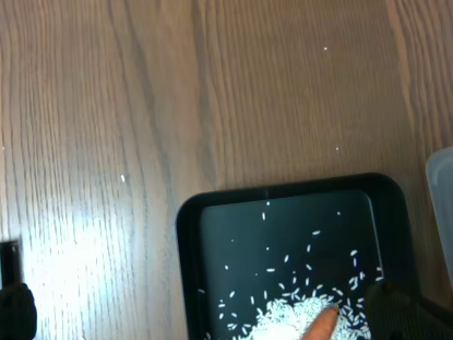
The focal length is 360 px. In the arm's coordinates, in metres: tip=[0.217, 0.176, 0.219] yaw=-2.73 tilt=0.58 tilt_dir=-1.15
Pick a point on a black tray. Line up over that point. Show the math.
Black tray: at (352, 207)
Spot straight below the gripper: (198, 245)
Offset right in the image ~ 0.140 m
Offset up in the image ~ 0.036 m
Image right, in the arm's axes = (cos(yaw), sin(yaw)) = (cos(-2.73), sin(-2.73)) = (-0.916, -0.400)
Image up, in the arm's axes = (-sin(yaw), cos(yaw)) = (0.400, -0.916)
Move = offset right * image right + offset up * image up = 0.140 * (-0.916, -0.400) + 0.036 * (0.400, -0.916) = (-0.114, -0.089) m
New position = tip + move = (0.217, 0.176) + (-0.114, -0.089) = (0.103, 0.087) m
Length of the move = sqrt((-0.114)**2 + (-0.089)**2) = 0.145 m
Lined up already (within 0.02 m)? 0.145 >= 0.02, so no
